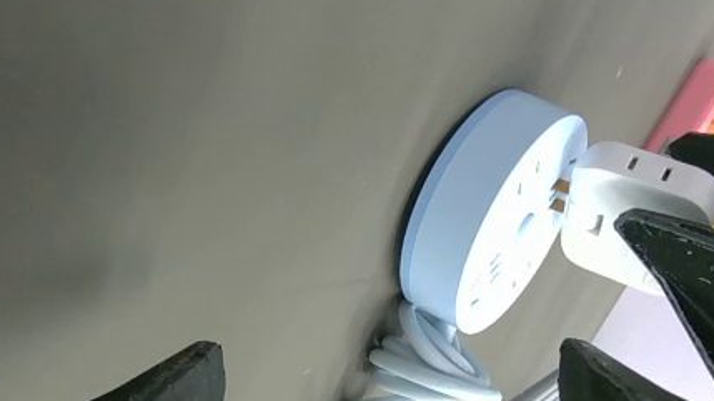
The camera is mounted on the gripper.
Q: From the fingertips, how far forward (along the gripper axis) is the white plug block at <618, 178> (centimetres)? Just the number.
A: 10.1
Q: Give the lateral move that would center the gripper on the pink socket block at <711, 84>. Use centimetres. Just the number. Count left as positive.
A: -24.0
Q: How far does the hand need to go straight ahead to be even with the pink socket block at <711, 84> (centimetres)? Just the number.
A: 33.9
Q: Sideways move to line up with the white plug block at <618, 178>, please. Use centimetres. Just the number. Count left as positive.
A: -8.5
